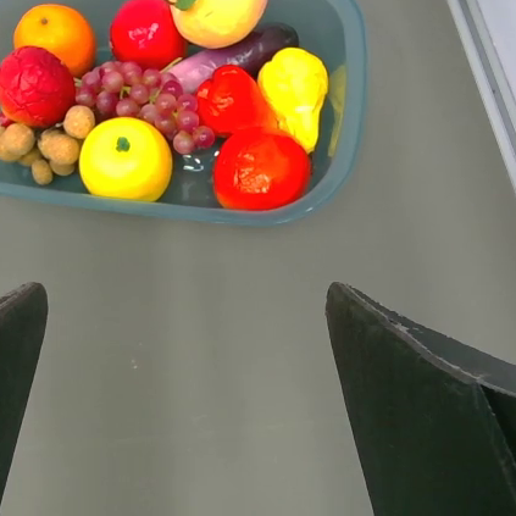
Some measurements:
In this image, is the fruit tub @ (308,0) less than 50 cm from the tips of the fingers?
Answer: yes
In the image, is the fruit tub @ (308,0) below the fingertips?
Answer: no
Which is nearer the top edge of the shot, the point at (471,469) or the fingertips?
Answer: the fingertips
